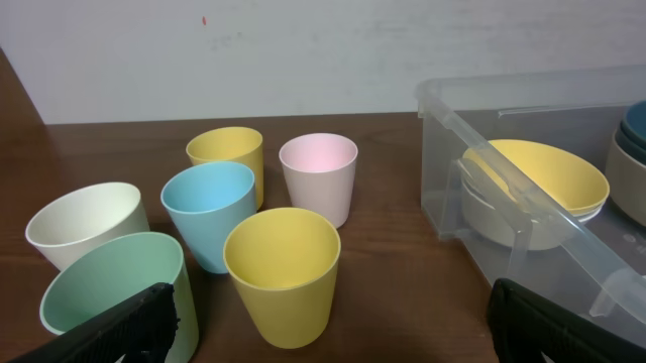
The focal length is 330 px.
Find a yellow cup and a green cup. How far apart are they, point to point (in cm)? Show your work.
Yellow cup: pixel (284, 243), depth ≈ 25.3 cm
Green cup: pixel (137, 261), depth ≈ 23.3 cm
Gap in the image plane ≈ 10.3 cm
Depth gap = 25.3 - 23.3 = 2.0 cm
Total distance = √(gap in the image plane² + depth gap²) = √(10.3² + 2.0²) = 10.5 cm
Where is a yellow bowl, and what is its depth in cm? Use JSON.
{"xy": [561, 172], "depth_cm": 30.6}
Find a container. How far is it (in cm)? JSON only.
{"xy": [559, 109], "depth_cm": 34.6}
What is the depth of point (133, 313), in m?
0.079
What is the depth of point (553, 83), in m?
0.331
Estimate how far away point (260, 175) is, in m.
0.363
